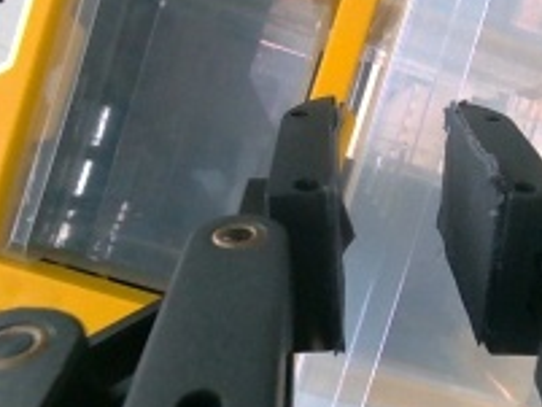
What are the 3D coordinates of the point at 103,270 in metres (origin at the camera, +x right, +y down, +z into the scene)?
(-0.055, 0.023, 0.206)

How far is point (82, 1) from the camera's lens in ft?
0.627

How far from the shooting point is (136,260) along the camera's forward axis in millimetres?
210

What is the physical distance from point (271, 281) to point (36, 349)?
2.6cm

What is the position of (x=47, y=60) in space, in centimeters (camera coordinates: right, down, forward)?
(-6.8, -4.4, 19.1)

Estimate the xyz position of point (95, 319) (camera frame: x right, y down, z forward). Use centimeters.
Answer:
(-5.4, 3.7, 19.3)

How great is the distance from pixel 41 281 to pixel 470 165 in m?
0.145

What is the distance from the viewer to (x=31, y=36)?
0.621 ft

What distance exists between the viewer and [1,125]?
0.190m

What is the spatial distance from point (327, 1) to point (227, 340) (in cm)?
16.1

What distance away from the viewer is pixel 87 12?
19.2 centimetres

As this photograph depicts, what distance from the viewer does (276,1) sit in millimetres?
201

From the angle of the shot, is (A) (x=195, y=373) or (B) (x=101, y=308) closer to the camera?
(A) (x=195, y=373)

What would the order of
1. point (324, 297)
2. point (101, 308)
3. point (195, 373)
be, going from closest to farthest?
1. point (195, 373)
2. point (324, 297)
3. point (101, 308)

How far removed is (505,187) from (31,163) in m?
0.156

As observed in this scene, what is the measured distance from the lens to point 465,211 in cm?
10.0

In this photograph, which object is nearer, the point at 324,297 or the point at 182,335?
the point at 182,335

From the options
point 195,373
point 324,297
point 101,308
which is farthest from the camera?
point 101,308

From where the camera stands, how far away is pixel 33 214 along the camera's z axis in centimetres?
19.7

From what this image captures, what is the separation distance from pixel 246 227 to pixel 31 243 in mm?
138

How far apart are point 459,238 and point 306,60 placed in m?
0.117

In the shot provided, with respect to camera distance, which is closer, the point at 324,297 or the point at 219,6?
the point at 324,297

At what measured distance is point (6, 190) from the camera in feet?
0.635
